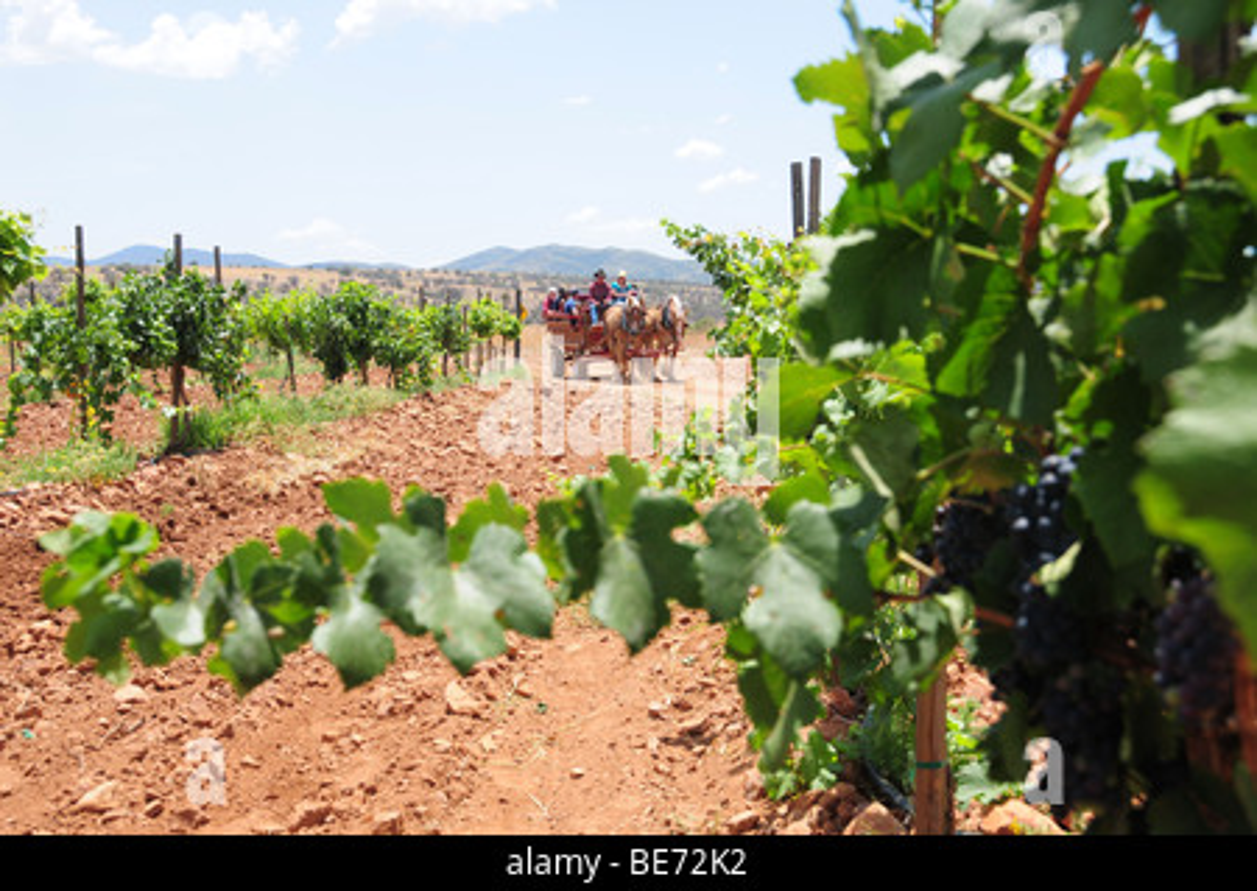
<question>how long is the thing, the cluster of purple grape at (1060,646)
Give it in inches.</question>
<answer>~8.0 inches</answer>
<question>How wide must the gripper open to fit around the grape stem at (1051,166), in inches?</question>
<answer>~0.3 inches</answer>
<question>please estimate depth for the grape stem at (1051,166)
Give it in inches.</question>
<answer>~33.9 inches</answer>
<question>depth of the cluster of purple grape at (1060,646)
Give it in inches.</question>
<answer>~33.7 inches</answer>
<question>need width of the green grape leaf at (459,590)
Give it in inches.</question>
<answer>~4.4 inches</answer>
